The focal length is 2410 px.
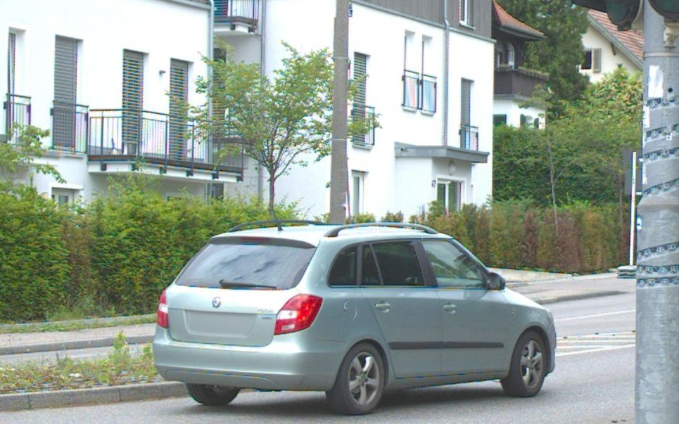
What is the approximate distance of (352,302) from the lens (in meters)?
18.5

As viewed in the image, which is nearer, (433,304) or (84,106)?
(433,304)

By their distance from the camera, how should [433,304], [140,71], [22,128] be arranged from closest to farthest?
[433,304] < [22,128] < [140,71]

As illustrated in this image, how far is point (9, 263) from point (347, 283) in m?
17.1

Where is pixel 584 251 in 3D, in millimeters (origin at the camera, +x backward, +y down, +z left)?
(-57975, 947, -5904)

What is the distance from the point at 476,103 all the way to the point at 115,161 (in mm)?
20013

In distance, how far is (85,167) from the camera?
4938 cm

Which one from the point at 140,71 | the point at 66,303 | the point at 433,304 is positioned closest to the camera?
the point at 433,304

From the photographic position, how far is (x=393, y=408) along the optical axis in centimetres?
1943

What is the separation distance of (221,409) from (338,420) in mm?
1270

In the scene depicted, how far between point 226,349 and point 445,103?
48760 millimetres

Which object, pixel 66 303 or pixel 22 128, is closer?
pixel 66 303

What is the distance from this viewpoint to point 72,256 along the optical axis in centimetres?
3609

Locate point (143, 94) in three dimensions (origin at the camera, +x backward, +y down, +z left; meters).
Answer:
(-51.65, -2.49, 4.19)

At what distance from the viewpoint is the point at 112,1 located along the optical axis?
165ft

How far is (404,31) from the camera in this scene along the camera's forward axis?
63.5 meters

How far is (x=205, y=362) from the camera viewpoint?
18.1 meters

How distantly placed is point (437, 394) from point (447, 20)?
45.8m

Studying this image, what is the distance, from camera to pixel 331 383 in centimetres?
1822

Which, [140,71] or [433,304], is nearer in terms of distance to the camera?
[433,304]

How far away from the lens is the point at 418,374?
19.1 metres

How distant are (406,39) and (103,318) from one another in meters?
28.4

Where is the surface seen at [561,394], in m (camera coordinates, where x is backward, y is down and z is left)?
(-21.14, 1.60, -1.96)
